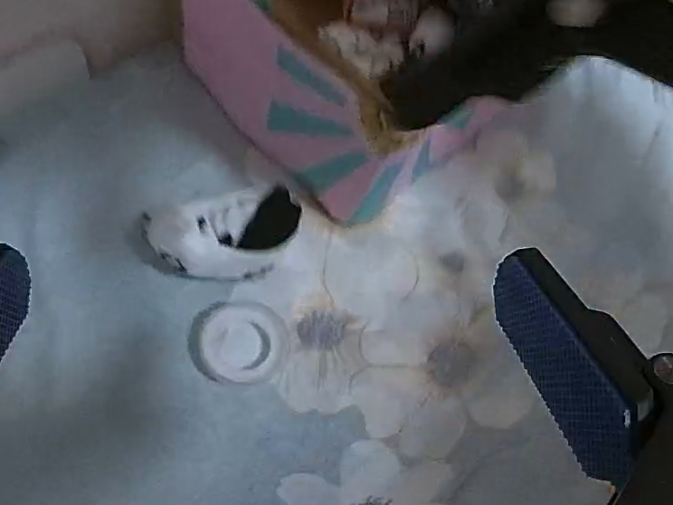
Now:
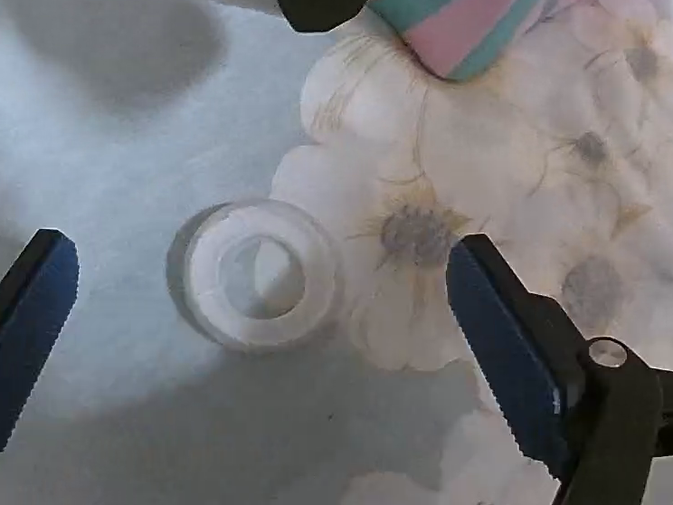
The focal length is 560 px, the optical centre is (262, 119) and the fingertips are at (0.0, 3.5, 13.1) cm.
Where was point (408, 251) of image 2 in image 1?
[315, 340]
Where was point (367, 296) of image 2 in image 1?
[289, 367]
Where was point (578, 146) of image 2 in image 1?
[443, 262]
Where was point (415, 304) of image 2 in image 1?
[320, 373]
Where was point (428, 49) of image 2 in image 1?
[331, 207]
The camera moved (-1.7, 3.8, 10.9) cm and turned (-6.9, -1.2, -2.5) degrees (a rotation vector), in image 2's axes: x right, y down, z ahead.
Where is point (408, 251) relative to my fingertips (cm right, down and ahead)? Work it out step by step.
Match in image 1: (315, 340)
Lens distortion: small
Without the rotation = (315, 340) rotated by (6.9, 1.2, 2.5) degrees = (317, 268)
Disparity in x = 317 - 408 = -91 px
Pixels from centre = 317 - 262 = 55 px
Depth = (focal length * move right - pixels from centre * move ahead) / disparity = (560 * (-1.7) - 55 * 10.9) / (-91) = (-952 - 599.5) / (-91) = -1551.5 / (-91) = 17.0 cm
Right of the camera ~ 4.6 cm
Down from the camera ~ 4.2 cm
Offset = (right, down, depth) - fingertips = (4.6, 4.2, 17.0) - (0.0, 3.5, 13.1) = (4.6, 0.7, 3.9) cm
Would the fingertips close on that exact spot? no
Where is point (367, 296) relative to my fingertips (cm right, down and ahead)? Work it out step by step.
Match in image 1: (289, 367)
Lens distortion: large, but it has little effect on this depth
Without the rotation = (289, 367) rotated by (6.9, 1.2, 2.5) degrees = (290, 291)
Disparity in x = 290 - 367 = -77 px
Pixels from centre = 290 - 262 = 28 px
Depth = (focal length * move right - pixels from centre * move ahead) / disparity = (560 * (-1.7) - 28 * 10.9) / (-77) = (-952 - 305.2) / (-77) = -1257.2 / (-77) = 16.3 cm
Right of the camera ~ 3.2 cm
Down from the camera ~ 5.4 cm
Offset = (right, down, depth) - fingertips = (3.2, 5.4, 16.3) - (0.0, 3.5, 13.1) = (3.2, 1.9, 3.2) cm
Would the fingertips close on that exact spot? no
